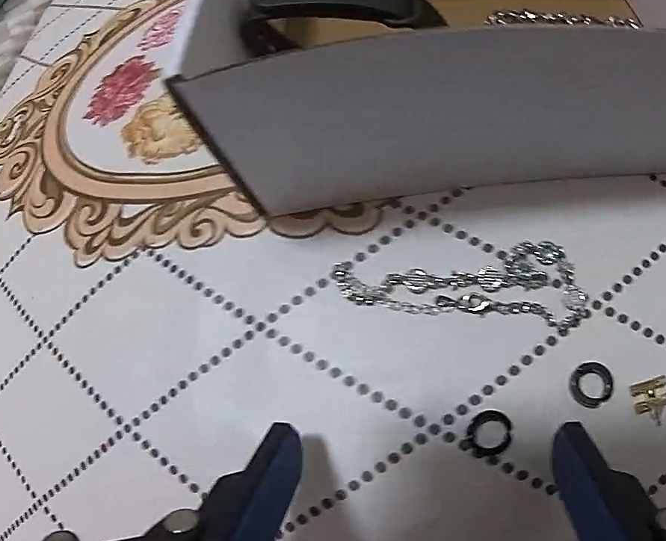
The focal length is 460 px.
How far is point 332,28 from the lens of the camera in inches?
7.47

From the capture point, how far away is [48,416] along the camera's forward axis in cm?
15.6

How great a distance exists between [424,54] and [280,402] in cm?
10.4

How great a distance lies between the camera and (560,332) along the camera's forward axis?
4.87 inches

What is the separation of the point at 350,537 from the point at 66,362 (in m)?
0.129

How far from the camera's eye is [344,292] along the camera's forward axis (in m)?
0.144

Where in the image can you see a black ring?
(491, 433)

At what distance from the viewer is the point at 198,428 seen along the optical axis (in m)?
0.140

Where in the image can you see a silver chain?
[460, 287]

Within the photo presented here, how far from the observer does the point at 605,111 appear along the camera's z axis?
0.106 meters

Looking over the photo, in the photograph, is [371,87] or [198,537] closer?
[198,537]

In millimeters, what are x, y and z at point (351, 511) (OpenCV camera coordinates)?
(3, 69, 120)

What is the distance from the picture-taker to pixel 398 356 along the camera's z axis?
0.133 meters

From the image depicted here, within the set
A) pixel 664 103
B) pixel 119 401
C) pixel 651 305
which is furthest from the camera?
pixel 119 401

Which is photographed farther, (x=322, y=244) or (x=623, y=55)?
(x=322, y=244)

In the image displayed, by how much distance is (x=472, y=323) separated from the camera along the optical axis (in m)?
0.131

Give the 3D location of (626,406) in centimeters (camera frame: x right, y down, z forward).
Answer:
(8.5, 4.0, 11.1)

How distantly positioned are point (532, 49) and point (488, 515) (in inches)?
4.82

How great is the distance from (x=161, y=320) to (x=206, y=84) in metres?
0.090

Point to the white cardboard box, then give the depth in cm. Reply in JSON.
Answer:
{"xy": [460, 113], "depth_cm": 11.2}
